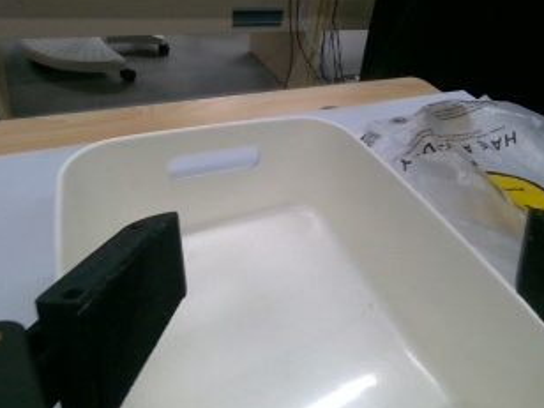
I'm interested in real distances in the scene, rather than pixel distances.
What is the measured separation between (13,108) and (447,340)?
169.5 centimetres

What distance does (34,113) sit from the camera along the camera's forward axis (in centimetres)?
148.4

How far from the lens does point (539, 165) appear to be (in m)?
0.41

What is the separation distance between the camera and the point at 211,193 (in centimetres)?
31.0

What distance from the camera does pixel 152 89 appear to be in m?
1.71

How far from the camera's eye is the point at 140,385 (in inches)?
9.16

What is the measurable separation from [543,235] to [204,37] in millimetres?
2355

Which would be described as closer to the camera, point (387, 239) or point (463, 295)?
point (463, 295)

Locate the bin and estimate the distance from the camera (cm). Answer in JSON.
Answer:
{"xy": [290, 285], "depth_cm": 29.4}

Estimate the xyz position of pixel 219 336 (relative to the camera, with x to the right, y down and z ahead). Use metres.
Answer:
(-0.034, 0.088, 0.260)

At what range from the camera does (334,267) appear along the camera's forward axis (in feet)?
1.02

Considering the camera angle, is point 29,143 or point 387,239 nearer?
point 387,239

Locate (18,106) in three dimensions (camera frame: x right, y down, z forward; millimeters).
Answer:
(-926, -358, 1503)

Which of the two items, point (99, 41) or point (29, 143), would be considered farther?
point (99, 41)

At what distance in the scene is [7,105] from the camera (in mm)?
1440

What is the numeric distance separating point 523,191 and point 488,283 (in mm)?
236

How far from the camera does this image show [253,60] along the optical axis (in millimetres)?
2045

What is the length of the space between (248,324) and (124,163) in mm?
136
